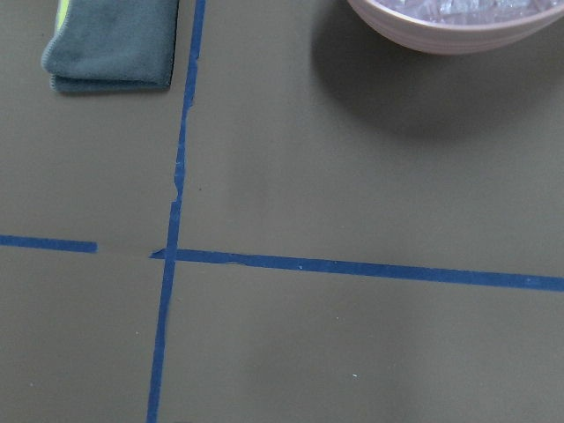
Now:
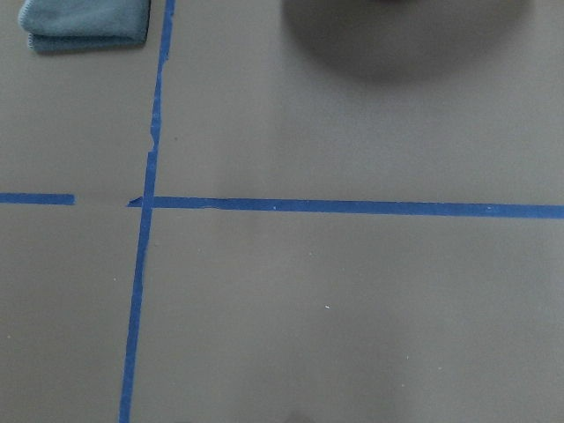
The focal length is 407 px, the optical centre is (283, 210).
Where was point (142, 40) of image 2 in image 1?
[166, 84]
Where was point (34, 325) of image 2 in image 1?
[57, 374]
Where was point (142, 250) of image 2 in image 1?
[164, 304]
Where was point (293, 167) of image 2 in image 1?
[321, 225]
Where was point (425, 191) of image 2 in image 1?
[460, 258]
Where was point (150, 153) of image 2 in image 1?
[173, 203]
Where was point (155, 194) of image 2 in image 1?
[178, 246]
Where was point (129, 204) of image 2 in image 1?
[152, 256]
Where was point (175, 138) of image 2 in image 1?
[199, 189]
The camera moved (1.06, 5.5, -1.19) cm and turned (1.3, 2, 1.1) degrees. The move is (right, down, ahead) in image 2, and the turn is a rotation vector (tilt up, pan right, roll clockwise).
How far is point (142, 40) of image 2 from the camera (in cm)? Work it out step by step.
Same point in image 1: (166, 84)
Lens distortion: small
Corrected for the turn = (166, 84) rotated by (-1.3, -2, -1.1) degrees = (149, 95)
Disparity in y = 95 − 40 = 55 px
Pixels from centre = 95 − 210 = -115 px
Depth = (focal length × move down − pixels from centre × move ahead) / disparity = (407 × 5.5 − (-115) × (-1.19)) / 55 = (2238.5 − 136.85) / 55 = 2101.65 / 55 = 38.2 cm
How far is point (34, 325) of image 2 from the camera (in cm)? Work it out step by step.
Same point in image 1: (57, 374)
Lens distortion: small
Corrected for the turn = (57, 374) rotated by (-1.3, -2, -1.1) degrees = (39, 393)
Disparity in y = 393 − 325 = 68 px
Pixels from centre = 393 − 210 = 183 px
Depth = (focal length × move down − pixels from centre × move ahead) / disparity = (407 × 5.5 − 183 × (-1.19)) / 68 = (2238.5 − (-217.77)) / 68 = 2456.27 / 68 = 36.1 cm
